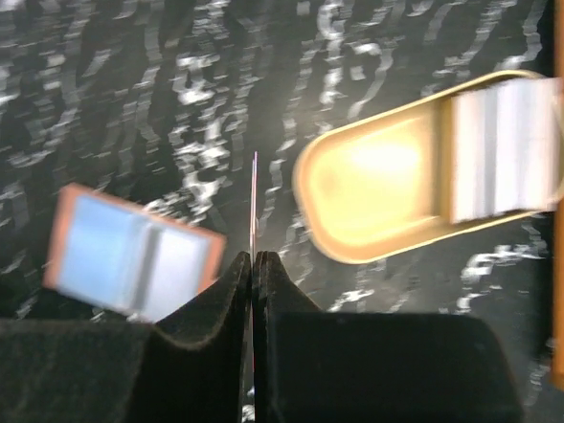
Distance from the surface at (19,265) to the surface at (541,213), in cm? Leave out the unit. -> 48.2
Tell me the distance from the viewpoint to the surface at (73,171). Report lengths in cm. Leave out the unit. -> 35.1
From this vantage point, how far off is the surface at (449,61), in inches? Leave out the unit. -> 11.7
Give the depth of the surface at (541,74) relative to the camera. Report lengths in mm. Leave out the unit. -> 291
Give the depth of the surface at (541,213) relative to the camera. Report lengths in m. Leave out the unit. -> 0.303
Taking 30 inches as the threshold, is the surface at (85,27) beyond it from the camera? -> No
